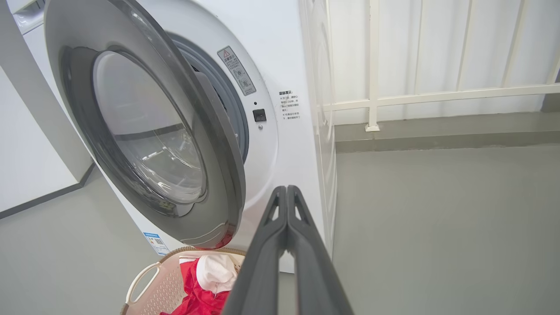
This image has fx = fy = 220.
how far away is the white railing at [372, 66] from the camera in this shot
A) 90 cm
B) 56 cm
A) 90 cm
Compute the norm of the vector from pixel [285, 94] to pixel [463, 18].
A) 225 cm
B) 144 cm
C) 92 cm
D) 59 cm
C) 92 cm
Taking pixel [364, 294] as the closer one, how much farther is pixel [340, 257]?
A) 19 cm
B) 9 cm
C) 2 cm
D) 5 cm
B) 9 cm
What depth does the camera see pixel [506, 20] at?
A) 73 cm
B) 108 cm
A) 73 cm
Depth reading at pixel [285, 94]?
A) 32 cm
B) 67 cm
A) 32 cm
